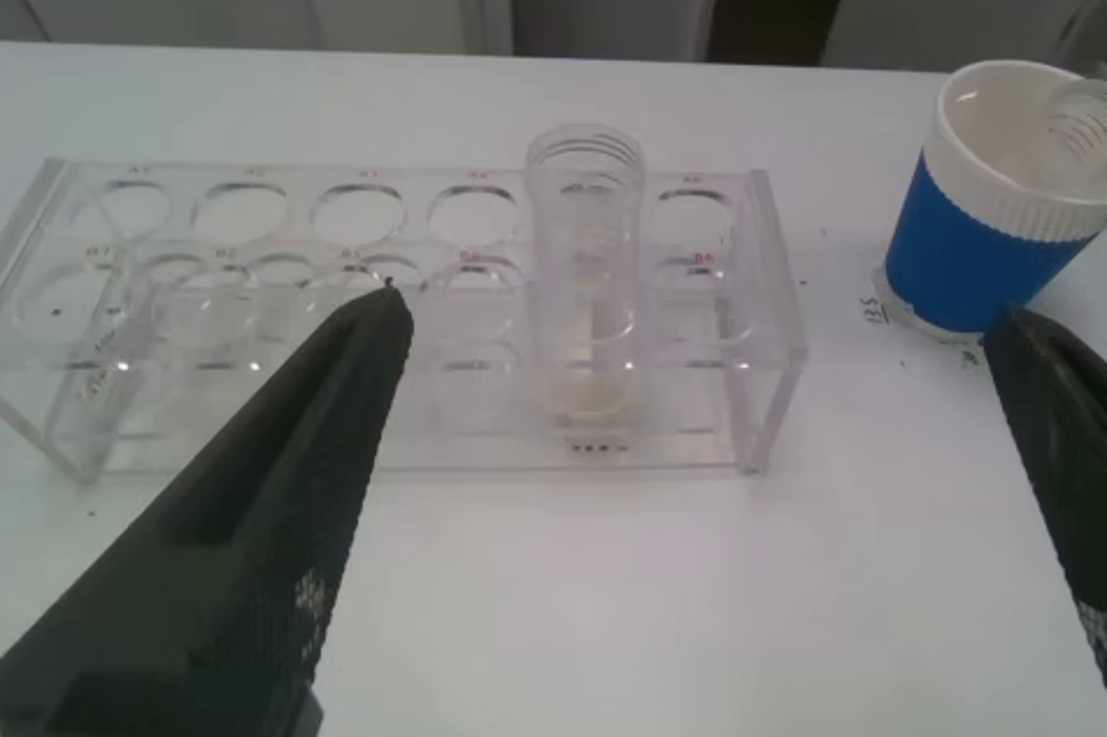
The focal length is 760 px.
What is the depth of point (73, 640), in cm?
6.6
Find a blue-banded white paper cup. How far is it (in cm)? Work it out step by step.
Location: (989, 233)
Endpoints: (914, 174), (1093, 235)
Apparent span = sqrt((1093 - 914)**2 + (235 - 174)**2) = 189 px
Physical span ~ 6.3 cm
Depth = focal length * physical span / apparent span = 760 * 6.3 / 189 = 25.3 cm
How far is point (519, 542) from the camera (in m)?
0.250
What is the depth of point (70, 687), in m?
0.062
